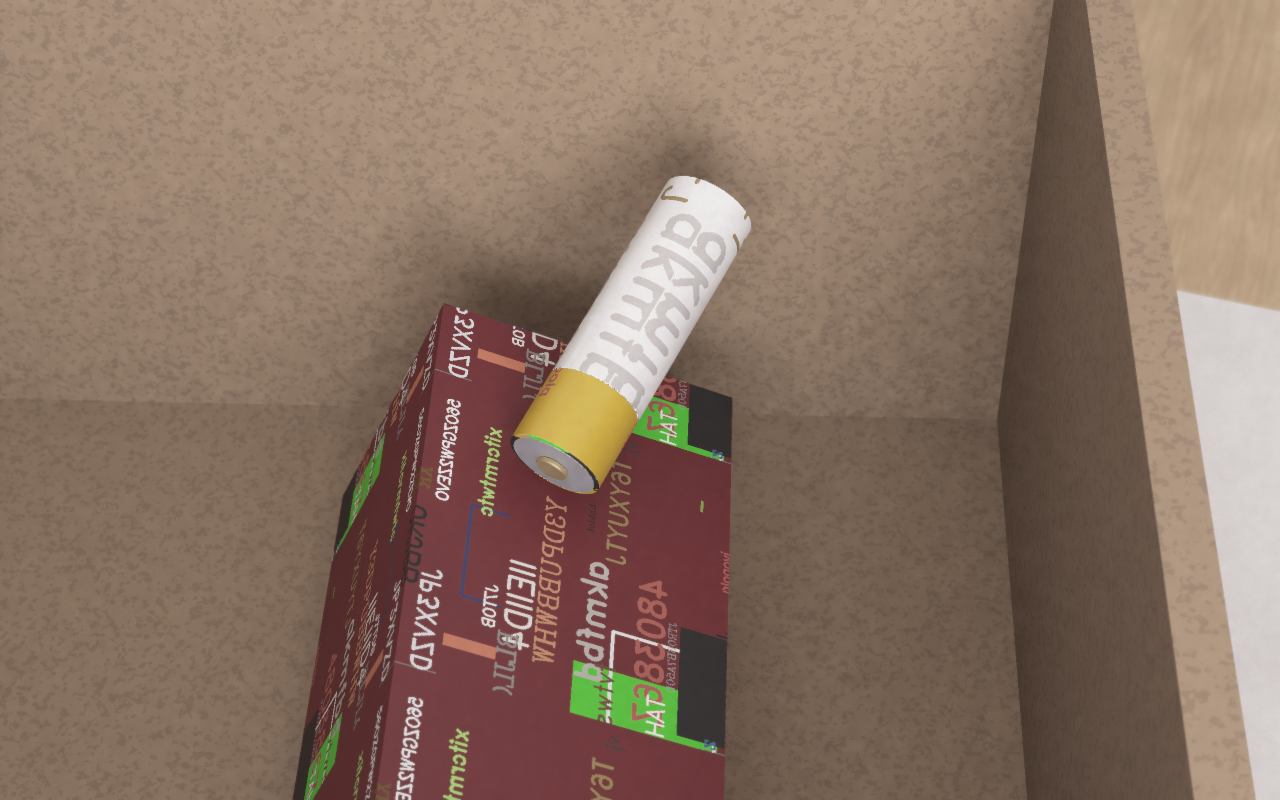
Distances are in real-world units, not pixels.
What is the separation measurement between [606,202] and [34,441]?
0.551 ft

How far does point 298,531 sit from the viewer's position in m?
0.615

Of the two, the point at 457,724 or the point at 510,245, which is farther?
the point at 510,245

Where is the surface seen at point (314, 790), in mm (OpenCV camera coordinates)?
(-67, 81, 505)

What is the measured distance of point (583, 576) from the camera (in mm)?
502

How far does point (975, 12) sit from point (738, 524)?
0.479 feet

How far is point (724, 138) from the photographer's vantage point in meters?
0.572

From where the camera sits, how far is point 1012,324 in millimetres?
606

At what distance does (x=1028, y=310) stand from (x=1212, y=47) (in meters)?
1.653

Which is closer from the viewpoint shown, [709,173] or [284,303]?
[709,173]

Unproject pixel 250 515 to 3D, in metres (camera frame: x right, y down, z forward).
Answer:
(-0.098, 0.029, 0.618)

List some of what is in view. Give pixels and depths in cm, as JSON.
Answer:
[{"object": "battery", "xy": [631, 335], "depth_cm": 50.7}]

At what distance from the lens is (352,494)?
572 mm

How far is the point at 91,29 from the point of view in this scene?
556mm

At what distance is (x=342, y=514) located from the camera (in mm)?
577

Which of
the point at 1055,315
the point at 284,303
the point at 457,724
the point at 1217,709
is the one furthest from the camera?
the point at 284,303

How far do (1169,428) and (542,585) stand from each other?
5.63 inches

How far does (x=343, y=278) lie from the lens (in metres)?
0.610
